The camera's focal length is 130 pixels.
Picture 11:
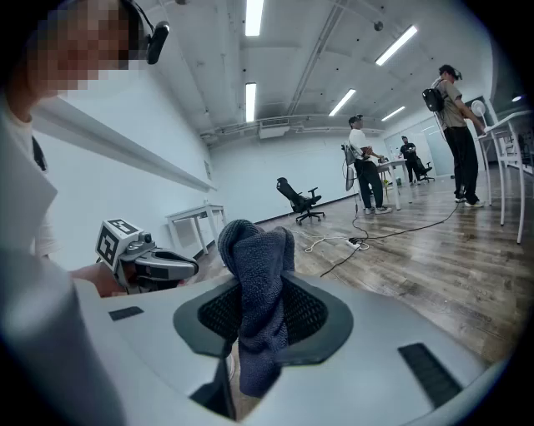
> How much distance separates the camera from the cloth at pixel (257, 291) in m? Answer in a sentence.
From where the picture was taken, the cloth at pixel (257, 291) is about 0.08 m away.
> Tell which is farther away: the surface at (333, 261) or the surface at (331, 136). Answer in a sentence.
Of the surface at (333, 261) and the surface at (331, 136), the one sitting further away is the surface at (331, 136).
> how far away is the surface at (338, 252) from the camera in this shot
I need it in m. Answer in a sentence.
The z-distance from the camera to the surface at (338, 252) is 1.05 m.
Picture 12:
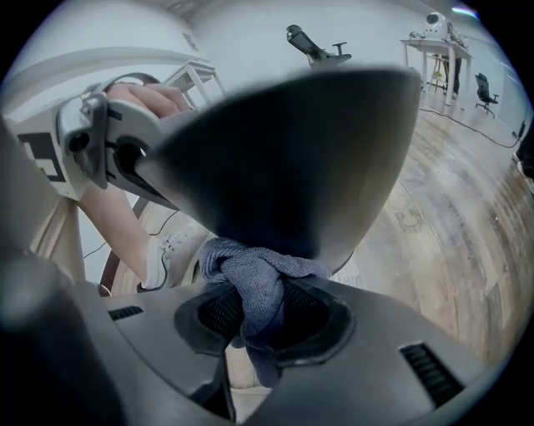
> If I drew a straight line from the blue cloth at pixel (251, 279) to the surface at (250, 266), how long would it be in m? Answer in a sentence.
The blue cloth at pixel (251, 279) and the surface at (250, 266) sit about 0.01 m from each other.
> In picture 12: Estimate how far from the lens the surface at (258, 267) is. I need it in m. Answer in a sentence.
The surface at (258, 267) appears at a camera distance of 0.08 m.
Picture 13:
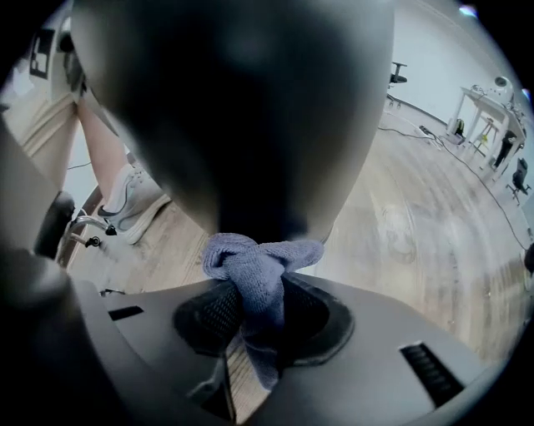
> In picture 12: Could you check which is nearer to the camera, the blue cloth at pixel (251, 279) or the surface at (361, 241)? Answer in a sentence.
Of the surface at (361, 241) and the blue cloth at pixel (251, 279), the one nearer the lens is the blue cloth at pixel (251, 279).
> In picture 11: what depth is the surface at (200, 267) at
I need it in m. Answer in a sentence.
From where the picture was taken, the surface at (200, 267) is about 1.54 m away.
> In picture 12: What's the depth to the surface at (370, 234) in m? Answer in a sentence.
The distance from the camera to the surface at (370, 234) is 0.20 m.
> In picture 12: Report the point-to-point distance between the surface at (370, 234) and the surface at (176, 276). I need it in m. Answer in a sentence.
Between the surface at (370, 234) and the surface at (176, 276), the distance is 0.42 m.
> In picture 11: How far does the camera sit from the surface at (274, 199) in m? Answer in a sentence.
The z-distance from the camera to the surface at (274, 199) is 4.17 m.
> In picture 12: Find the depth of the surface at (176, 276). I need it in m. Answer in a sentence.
Measured from the camera, the surface at (176, 276) is 0.24 m away.
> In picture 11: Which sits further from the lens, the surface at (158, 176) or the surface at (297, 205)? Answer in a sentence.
Out of the surface at (297, 205) and the surface at (158, 176), the one further from the camera is the surface at (297, 205).
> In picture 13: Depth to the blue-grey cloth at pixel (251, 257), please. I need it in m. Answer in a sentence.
The camera sees the blue-grey cloth at pixel (251, 257) at a depth of 0.08 m.
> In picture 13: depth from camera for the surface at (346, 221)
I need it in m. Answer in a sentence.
The distance from the camera to the surface at (346, 221) comes out to 0.19 m.
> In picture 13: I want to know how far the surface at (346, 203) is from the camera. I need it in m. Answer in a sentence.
The camera sees the surface at (346, 203) at a depth of 0.21 m.
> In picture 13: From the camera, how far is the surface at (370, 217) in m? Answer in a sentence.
The distance from the camera to the surface at (370, 217) is 0.18 m.
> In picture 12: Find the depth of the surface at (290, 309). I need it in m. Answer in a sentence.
The depth of the surface at (290, 309) is 0.08 m.
